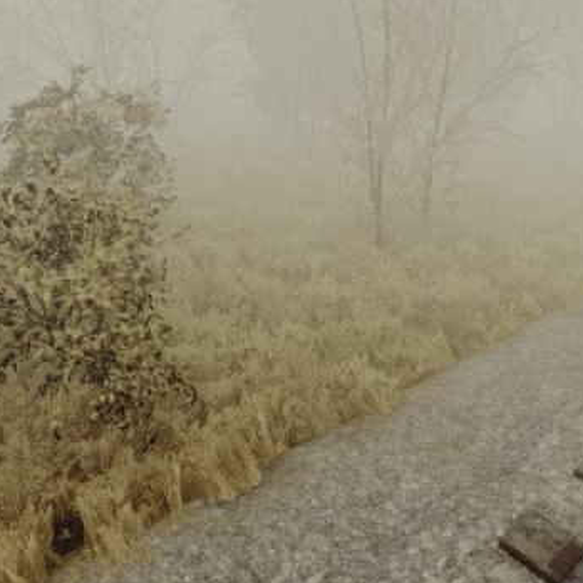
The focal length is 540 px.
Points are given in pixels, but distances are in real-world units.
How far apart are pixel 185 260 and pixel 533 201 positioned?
8.44 metres

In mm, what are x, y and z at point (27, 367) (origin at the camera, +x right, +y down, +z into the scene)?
(-3109, 860, 6428)

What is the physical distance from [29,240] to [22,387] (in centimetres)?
198

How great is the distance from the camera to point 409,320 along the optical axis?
773 centimetres

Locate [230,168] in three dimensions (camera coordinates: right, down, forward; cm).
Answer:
(-180, -367, 1539)

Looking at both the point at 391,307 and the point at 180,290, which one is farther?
the point at 391,307

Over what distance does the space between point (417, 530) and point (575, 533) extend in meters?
0.99

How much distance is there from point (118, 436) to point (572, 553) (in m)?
3.63

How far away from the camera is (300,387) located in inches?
220

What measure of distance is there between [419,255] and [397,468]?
15.7 ft

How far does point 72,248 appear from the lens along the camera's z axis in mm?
5177

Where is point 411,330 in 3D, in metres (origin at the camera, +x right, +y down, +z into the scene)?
(1.48, 0.45, 6.76)

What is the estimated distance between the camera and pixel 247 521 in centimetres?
391

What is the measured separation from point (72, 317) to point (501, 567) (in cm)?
394

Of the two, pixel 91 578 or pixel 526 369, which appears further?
pixel 526 369

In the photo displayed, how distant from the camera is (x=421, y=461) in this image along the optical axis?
4.46m

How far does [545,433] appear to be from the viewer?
467 cm

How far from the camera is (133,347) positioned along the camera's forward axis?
4744 millimetres

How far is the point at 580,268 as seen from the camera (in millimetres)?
8874

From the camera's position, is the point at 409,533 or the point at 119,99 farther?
the point at 119,99

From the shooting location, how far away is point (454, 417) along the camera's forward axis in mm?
4969

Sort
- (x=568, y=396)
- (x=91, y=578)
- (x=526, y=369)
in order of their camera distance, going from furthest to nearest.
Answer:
(x=526, y=369), (x=568, y=396), (x=91, y=578)

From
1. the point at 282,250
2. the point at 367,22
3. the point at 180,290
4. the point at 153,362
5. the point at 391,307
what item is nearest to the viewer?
the point at 153,362
